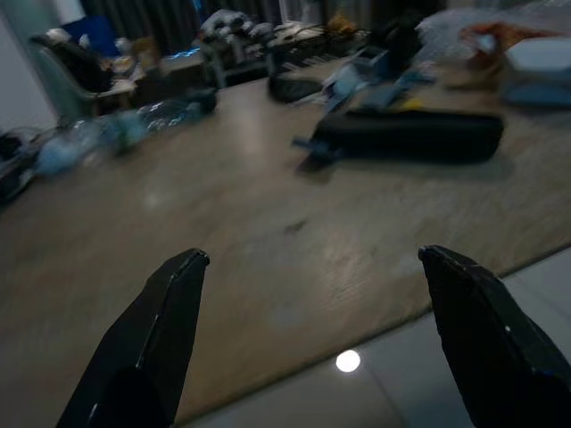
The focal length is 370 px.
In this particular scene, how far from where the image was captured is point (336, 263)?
26.9 centimetres

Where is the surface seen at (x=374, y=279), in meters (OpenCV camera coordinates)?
(0.058, 0.046, 0.251)

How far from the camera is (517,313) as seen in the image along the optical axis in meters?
0.073

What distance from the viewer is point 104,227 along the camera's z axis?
0.369 meters

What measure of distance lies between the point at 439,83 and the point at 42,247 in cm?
56.1

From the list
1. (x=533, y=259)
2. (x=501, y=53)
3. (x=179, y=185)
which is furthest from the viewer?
(x=501, y=53)

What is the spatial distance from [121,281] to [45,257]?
10.9 cm

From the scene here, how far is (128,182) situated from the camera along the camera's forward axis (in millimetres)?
451

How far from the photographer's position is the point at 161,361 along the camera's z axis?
72 mm

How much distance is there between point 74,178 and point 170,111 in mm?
195

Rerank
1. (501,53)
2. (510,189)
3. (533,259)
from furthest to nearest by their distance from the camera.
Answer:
(501,53), (510,189), (533,259)

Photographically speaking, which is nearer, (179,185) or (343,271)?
(343,271)

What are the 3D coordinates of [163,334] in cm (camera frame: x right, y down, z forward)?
(-2.6, 2.5, 7.4)

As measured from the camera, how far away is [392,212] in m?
0.308

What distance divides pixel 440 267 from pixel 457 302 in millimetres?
13

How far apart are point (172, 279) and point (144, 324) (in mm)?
16

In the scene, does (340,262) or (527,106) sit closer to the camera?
(340,262)

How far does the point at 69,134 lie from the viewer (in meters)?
0.545

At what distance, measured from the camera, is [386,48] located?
2.116 ft

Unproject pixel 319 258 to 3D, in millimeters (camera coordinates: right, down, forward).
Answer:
(22, 35, 277)

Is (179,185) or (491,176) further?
(179,185)

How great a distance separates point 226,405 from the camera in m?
0.195

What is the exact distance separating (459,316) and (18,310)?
1.082 feet
